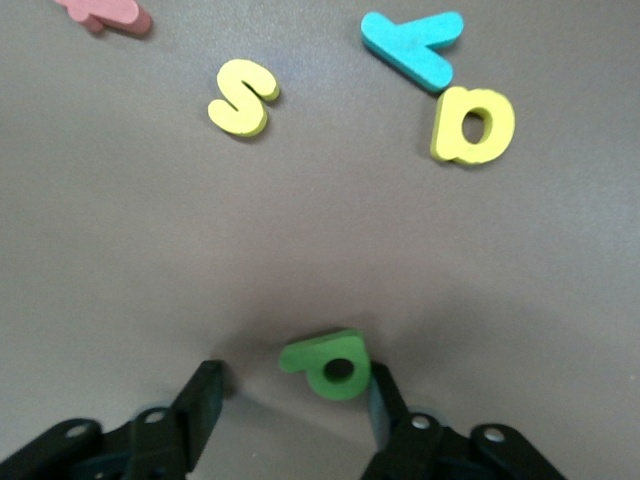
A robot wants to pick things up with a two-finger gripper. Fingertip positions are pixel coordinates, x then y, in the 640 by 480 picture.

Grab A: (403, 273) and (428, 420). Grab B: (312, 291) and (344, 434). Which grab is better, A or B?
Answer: B

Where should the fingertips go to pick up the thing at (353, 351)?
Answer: [[312, 308], [342, 420]]

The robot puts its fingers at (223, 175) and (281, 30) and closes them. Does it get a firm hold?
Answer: Yes

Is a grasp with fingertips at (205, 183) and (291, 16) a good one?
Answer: Yes

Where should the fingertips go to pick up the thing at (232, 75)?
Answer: [[192, 78], [300, 125]]

